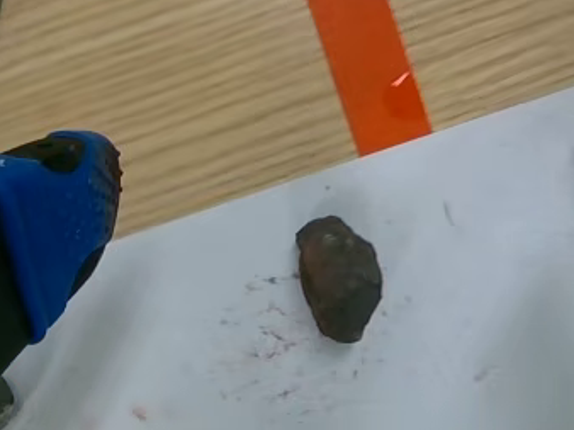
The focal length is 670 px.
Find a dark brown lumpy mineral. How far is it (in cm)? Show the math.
Position in the image: (337, 262)
Endpoints: (323, 217), (359, 339)
Apparent span = sqrt((359 - 323)**2 + (339 - 217)**2) = 127 px
Actual span ~ 3.0 cm
Distance from the camera = focal length * actual span / apparent span = 670 * 3.0 / 127 = 15.8 cm
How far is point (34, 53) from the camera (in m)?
0.167
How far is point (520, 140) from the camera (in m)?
0.172
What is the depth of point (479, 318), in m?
0.171
